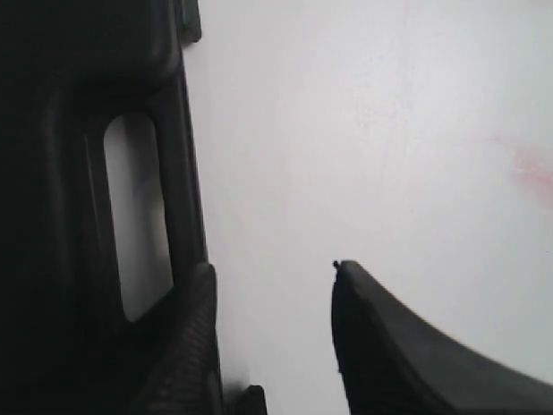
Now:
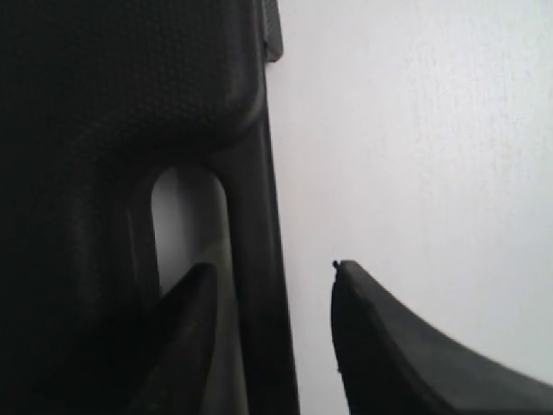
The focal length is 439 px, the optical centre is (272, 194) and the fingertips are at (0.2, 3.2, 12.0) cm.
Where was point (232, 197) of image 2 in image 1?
[159, 130]
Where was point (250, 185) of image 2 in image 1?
[171, 119]
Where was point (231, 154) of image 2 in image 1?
[157, 96]
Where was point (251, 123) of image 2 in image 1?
[171, 76]
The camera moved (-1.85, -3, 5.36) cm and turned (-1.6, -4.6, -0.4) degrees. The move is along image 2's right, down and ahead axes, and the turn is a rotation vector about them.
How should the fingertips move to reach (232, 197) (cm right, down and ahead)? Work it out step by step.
Same point in image 1: (159, 130)
Lens distortion: small
With the camera's turn undone = (159, 130) rotated by (1.6, 4.6, 0.4) degrees = (196, 118)
Parallax in y = 118 − 197 = -79 px
Pixels from centre = 118 − 194 = -76 px
Depth = (focal length × move down − pixels from centre × move ahead) ÷ parallax = (439 × (-3) − (-76) × 5.36) ÷ (-79) = (-1317 − (-407.36)) ÷ (-79) = -909.64 ÷ (-79) = 11.5 cm
Right of the camera = (x − centre x) × depth ÷ focal length = (232 − 272) × 11.5 ÷ 439 = -1.0 cm
Down from the camera = (y − centre y) × depth ÷ focal length = (197 − 194) × 11.5 ÷ 439 = 0.1 cm
From the fingertips = (right, down, depth) − fingertips = (-1.0, 0.1, 11.5) − (0.2, 3.2, 12.0) = (-1.2, -3.1, -0.5) cm
If I closed now, would that point be between the fingertips? no
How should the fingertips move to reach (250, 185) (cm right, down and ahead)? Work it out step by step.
Same point in image 1: (171, 119)
Lens distortion: small
With the camera's turn undone = (171, 119) rotated by (1.6, 4.6, 0.4) degrees = (208, 107)
Parallax in y = 107 − 185 = -78 px
Pixels from centre = 107 − 194 = -87 px
Depth = (focal length × move down − pixels from centre × move ahead) ÷ parallax = (439 × (-3) − (-87) × 5.36) ÷ (-78) = (-1317 − (-466.32)) ÷ (-78) = -850.68 ÷ (-78) = 10.9 cm
Right of the camera = (x − centre x) × depth ÷ focal length = (250 − 272) × 10.9 ÷ 439 = -0.5 cm
Down from the camera = (y − centre y) × depth ÷ focal length = (185 − 194) × 10.9 ÷ 439 = -0.2 cm
From the fingertips = (right, down, depth) − fingertips = (-0.5, -0.2, 10.9) − (0.2, 3.2, 12.0) = (-0.7, -3.4, -1.1) cm
If I closed now, would that point be between the fingertips? no
